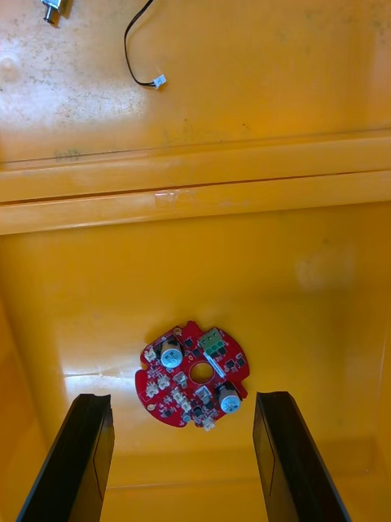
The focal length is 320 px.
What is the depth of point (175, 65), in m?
0.20
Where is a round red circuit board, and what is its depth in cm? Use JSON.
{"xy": [193, 385], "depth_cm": 25.6}
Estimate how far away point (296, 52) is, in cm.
19.5
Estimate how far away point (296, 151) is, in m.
0.15
